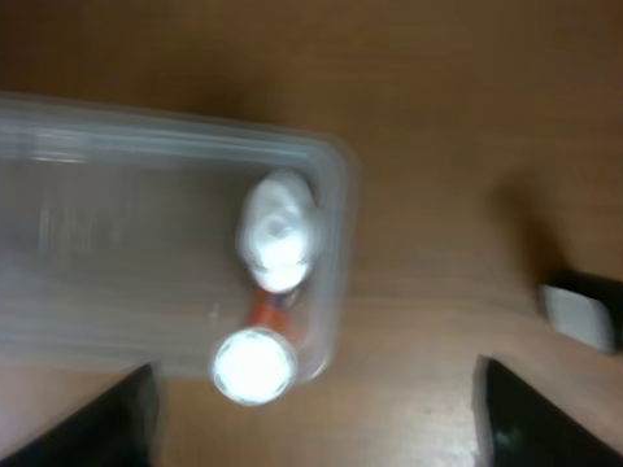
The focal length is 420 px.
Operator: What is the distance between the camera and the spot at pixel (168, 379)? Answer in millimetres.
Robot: about 330 mm
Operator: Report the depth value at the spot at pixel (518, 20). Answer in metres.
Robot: about 0.325 m
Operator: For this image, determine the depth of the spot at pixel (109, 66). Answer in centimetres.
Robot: about 31.5 cm
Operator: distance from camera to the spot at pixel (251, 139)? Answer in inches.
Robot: about 12.6 in
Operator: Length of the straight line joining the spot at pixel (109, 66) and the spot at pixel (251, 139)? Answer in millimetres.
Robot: about 121 mm
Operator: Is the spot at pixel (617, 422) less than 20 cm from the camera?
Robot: no
